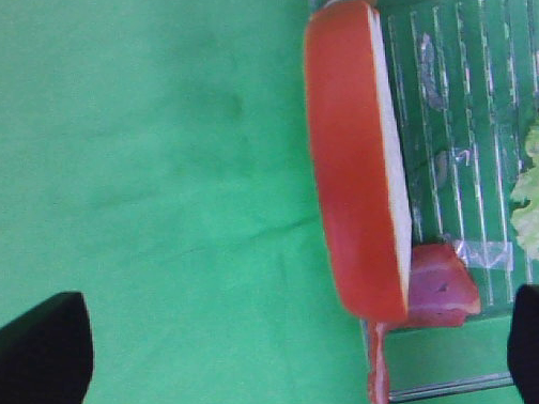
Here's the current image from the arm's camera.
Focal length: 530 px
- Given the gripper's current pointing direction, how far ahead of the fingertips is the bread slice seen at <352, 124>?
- 1.5in
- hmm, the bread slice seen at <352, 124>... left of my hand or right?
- right
